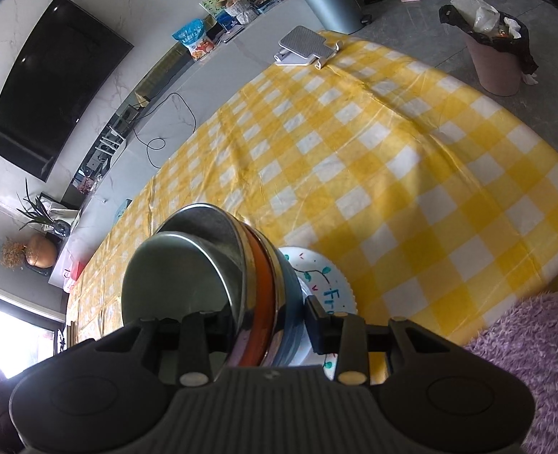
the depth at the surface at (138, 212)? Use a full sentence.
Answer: The distance from the camera to the surface at (138, 212) is 56.6 cm.
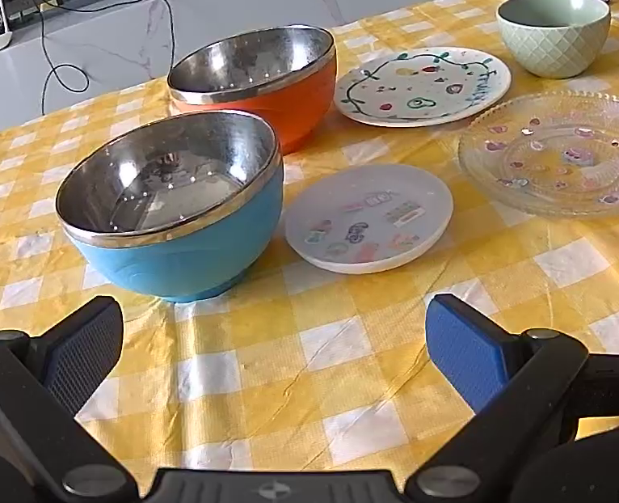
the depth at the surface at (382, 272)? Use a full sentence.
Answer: The distance from the camera to the surface at (382, 272) is 31.7 cm.
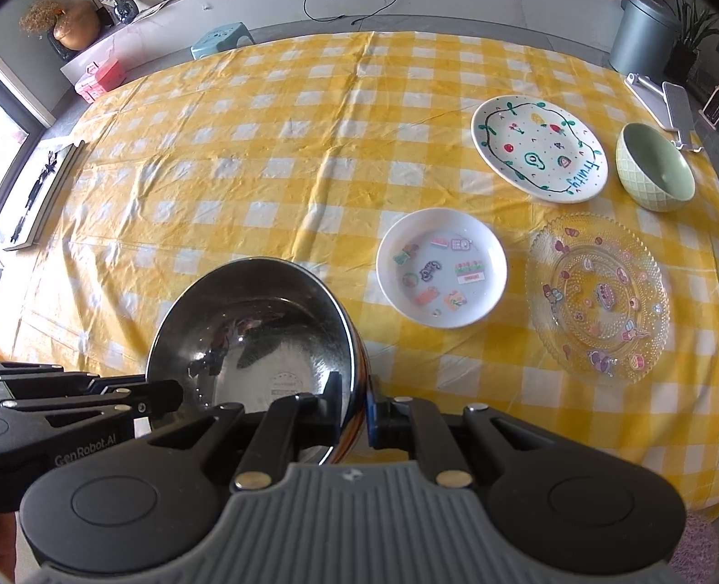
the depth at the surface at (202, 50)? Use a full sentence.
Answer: The distance from the camera to the surface at (202, 50) is 96.6 cm.
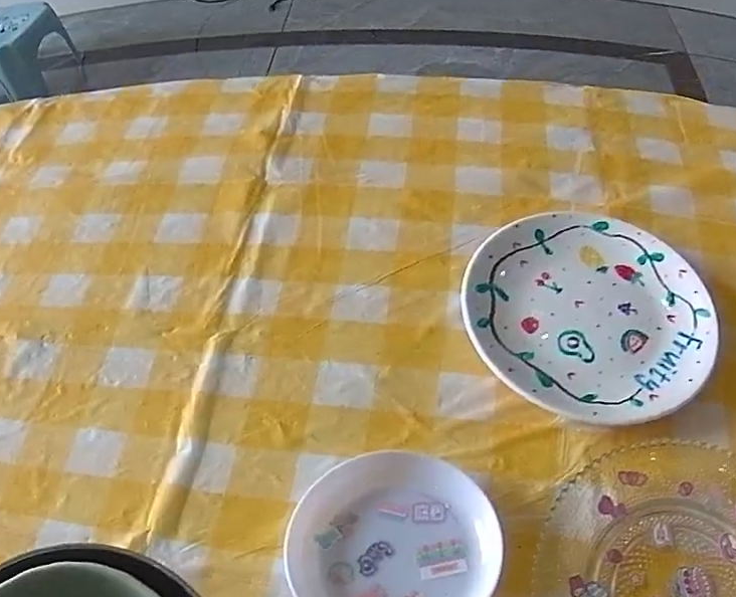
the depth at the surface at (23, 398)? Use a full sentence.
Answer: The distance from the camera to the surface at (23, 398) is 39.9 cm.
